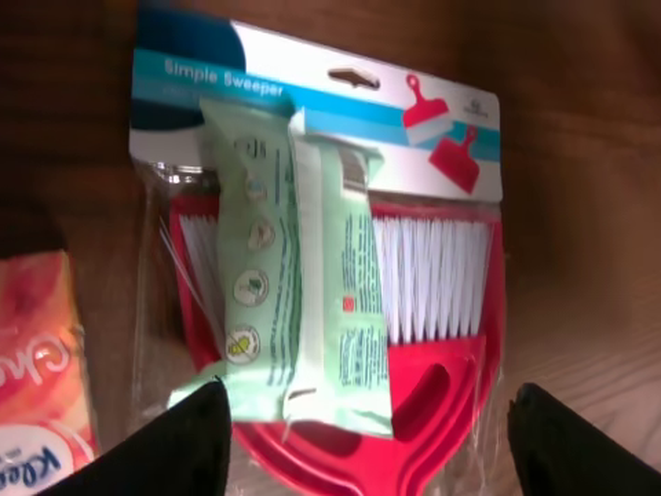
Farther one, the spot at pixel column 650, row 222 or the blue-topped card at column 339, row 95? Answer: The spot at pixel column 650, row 222
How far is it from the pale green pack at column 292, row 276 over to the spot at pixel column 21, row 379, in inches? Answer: 3.6 inches
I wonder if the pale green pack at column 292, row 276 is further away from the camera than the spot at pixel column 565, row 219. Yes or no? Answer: No
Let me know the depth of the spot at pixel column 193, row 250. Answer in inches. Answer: 7.5 inches
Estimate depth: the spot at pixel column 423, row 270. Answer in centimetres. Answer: 23.0 centimetres
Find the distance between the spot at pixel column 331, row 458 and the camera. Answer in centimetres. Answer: 20.3 centimetres
